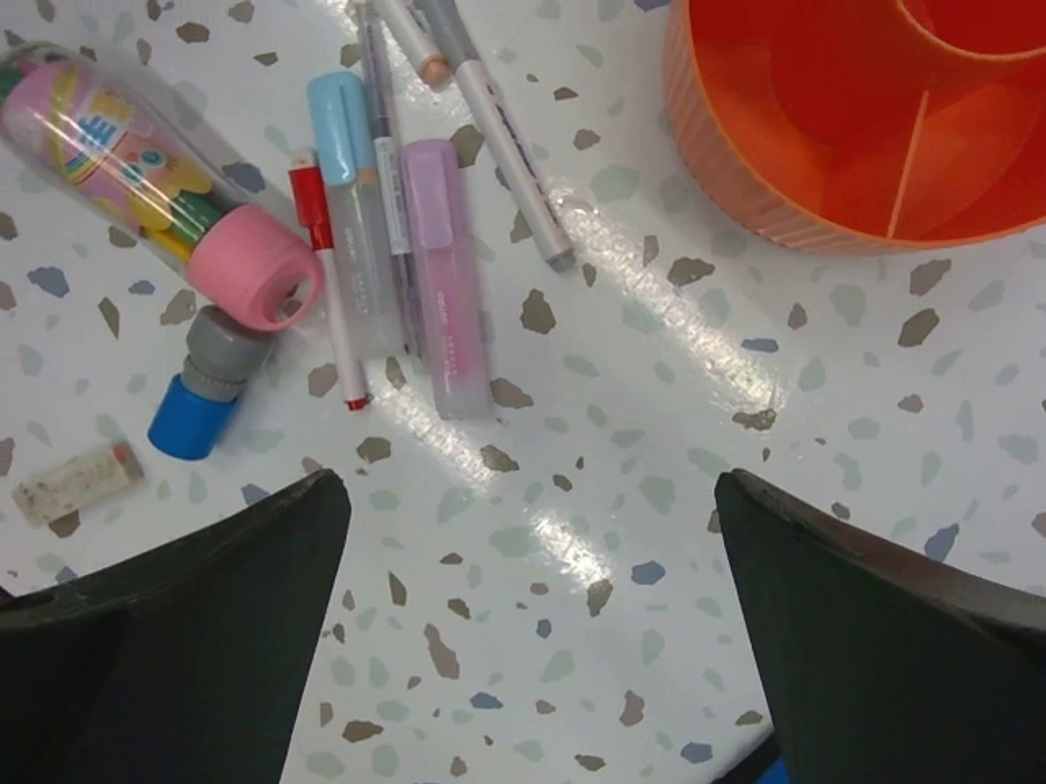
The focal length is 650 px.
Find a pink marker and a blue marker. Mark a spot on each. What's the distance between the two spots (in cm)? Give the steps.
Pink marker: at (445, 278), depth ≈ 27.4 cm
Blue marker: at (348, 213), depth ≈ 26.7 cm
Difference in the image plane ≈ 4.7 cm
Depth difference = 27.4 - 26.7 = 0.7 cm
Distance = √(difference in the image plane² + depth difference²) = √(4.7² + 0.7²) = 4.8 cm
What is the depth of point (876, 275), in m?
0.281
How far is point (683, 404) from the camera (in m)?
0.292
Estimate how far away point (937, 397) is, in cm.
28.9
